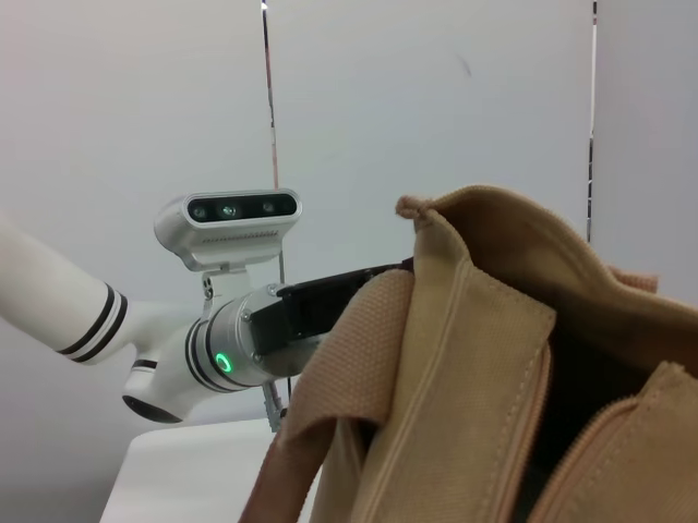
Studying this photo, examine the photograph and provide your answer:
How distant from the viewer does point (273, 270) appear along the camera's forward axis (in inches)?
31.10

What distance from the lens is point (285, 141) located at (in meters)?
0.755

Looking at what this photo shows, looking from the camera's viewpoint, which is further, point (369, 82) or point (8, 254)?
point (369, 82)

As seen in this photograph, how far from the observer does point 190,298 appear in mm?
784

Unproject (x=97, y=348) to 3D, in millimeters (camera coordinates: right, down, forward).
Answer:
(-193, 63, 498)

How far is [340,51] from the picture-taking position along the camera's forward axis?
2.444 feet

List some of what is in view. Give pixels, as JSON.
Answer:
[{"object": "bag", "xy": [480, 361]}]

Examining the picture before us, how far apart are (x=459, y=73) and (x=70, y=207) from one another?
1.526ft

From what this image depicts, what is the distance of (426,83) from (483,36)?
3.35 inches

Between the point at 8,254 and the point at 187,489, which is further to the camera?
the point at 187,489

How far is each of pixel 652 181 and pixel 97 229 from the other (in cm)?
62.2

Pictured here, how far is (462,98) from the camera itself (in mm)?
788

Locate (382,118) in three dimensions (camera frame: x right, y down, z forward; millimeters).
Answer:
(31, -170, 773)

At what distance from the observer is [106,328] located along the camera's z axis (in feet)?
1.630

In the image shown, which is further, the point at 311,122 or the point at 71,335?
the point at 311,122

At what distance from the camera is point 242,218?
485 millimetres

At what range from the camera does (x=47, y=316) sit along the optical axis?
47.3 cm

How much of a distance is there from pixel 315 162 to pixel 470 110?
197 mm
